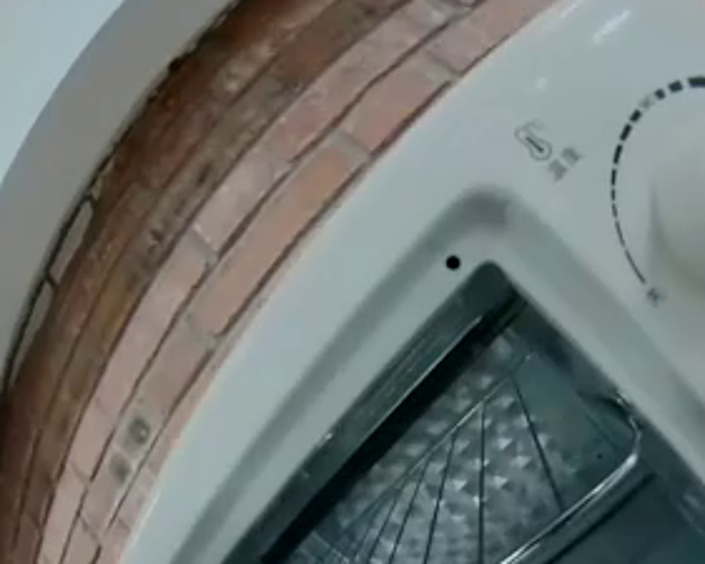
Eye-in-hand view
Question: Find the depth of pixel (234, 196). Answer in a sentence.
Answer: I'd say 16.8 inches.

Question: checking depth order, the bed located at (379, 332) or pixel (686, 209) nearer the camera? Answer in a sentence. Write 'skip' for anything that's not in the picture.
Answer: skip

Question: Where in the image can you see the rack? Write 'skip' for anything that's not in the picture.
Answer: (498, 482)

